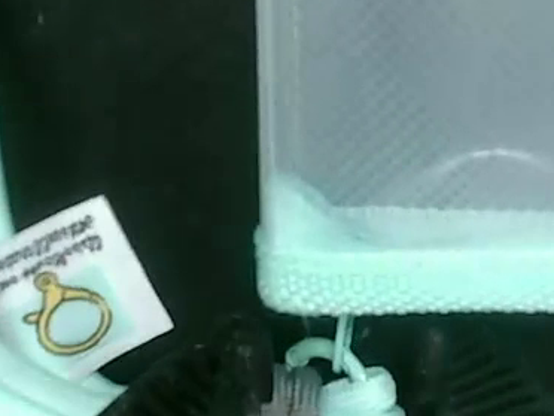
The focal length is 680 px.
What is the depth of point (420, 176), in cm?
11.8
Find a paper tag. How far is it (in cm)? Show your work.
Location: (64, 290)
Opposite edges: (29, 229), (102, 365)
Size in pixels = sqrt((102 - 29)**2 + (365 - 229)**2) = 154 px
Real size ~ 2.9 cm
Distance = focal length * real size / size in pixels = 680 * 2.9 / 154 = 12.8 cm
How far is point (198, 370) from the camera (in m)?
0.11
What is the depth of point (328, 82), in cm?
11.4
